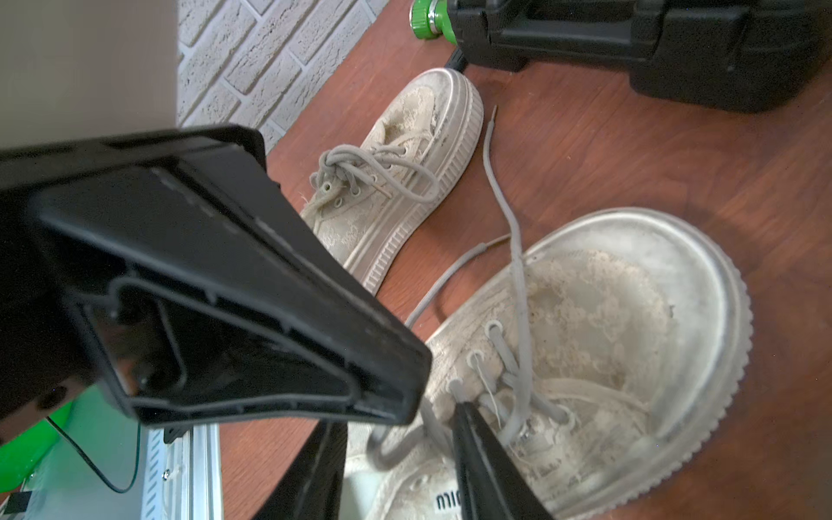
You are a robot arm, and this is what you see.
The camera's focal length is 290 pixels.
If we only count the gripper's forward direction, how far is the knot at x=335, y=164 from the fingertips? Answer: ~15.5 cm
The black plastic case at x=675, y=54, relative to the gripper: left side or right side? Answer: Right
which way in the cam pic up or down so the jaws face the black plastic case at x=675, y=54 Answer: Up
